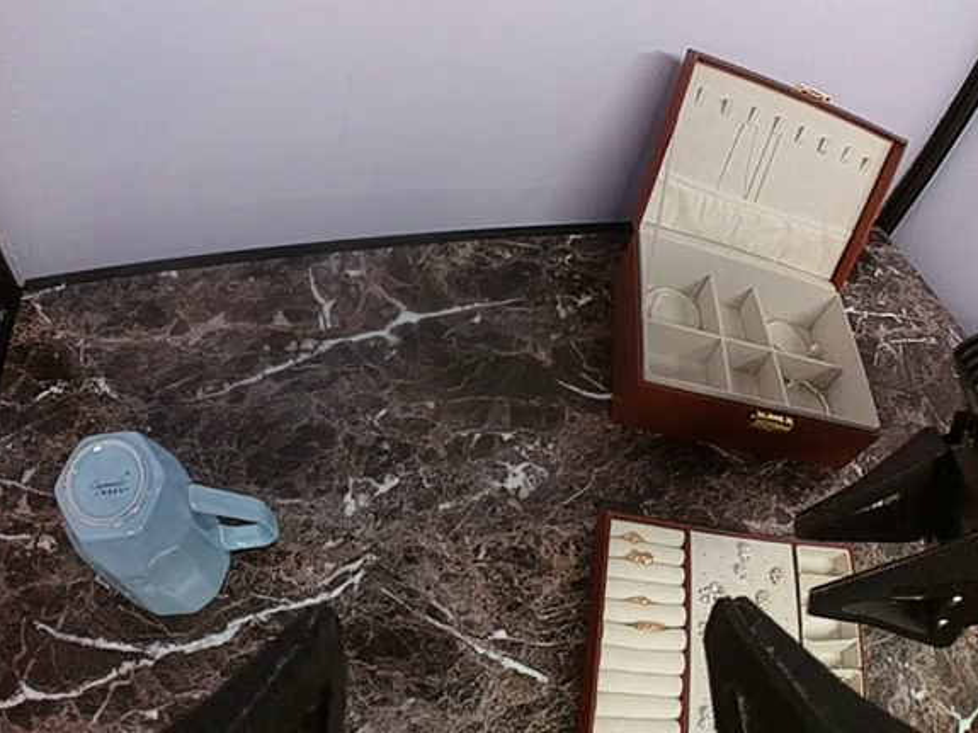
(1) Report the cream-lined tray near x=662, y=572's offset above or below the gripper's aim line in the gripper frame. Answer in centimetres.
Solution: down 20.2 cm
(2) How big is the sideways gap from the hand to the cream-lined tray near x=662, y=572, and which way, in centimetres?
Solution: right 9.3 cm
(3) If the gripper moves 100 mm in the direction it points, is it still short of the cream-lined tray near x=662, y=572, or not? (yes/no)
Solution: yes
